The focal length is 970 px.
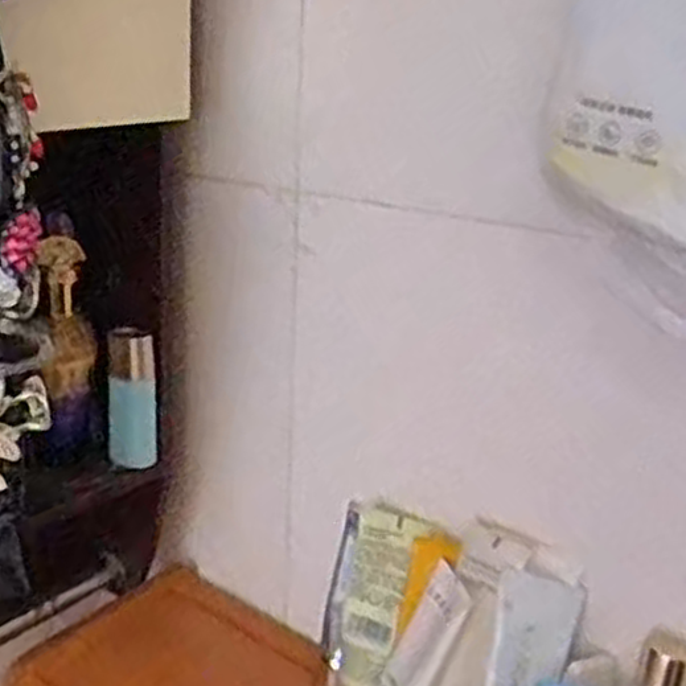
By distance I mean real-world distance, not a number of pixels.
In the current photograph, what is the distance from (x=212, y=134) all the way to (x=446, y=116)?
20.6 cm

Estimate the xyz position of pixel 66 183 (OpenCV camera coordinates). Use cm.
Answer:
(-19.3, -11.1, 65.9)

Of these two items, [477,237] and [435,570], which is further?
[435,570]

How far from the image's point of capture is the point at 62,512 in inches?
27.78

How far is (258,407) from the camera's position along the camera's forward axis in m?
0.750

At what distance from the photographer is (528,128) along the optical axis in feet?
1.643

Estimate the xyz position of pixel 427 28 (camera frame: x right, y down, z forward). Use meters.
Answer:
(0.049, -0.183, 0.554)

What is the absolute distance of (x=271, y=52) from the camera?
0.642 meters

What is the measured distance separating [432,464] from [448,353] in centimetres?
9.5

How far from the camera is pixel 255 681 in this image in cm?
72.0

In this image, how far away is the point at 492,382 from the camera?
2.160 ft

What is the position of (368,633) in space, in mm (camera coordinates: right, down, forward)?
(16, 199, 686)

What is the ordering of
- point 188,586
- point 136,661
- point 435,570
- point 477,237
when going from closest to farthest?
point 477,237, point 435,570, point 136,661, point 188,586

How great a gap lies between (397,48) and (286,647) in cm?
45.6

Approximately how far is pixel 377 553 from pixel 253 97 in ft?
1.073

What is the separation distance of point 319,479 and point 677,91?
42.6cm

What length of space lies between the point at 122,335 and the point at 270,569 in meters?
0.229

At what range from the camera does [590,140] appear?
45.7 cm

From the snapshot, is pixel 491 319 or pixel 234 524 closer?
pixel 491 319

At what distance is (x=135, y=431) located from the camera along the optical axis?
2.341 feet

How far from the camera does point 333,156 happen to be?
639 millimetres

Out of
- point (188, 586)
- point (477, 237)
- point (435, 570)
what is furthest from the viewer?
point (188, 586)

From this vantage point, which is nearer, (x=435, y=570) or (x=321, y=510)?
(x=435, y=570)
